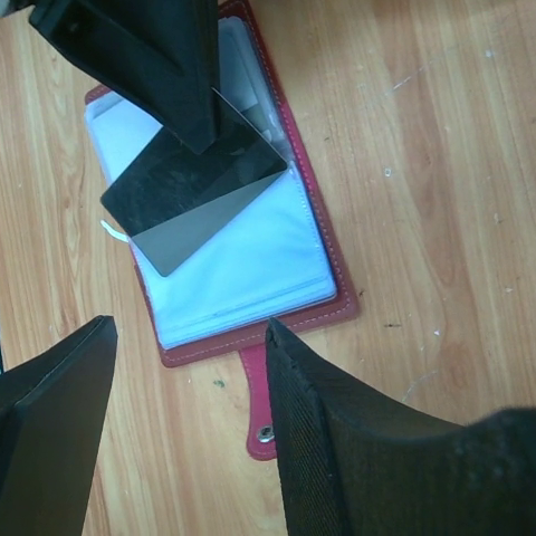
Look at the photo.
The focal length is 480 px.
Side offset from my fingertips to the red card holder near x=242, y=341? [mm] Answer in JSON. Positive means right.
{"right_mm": 24}
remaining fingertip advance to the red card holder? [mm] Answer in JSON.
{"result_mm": 41}
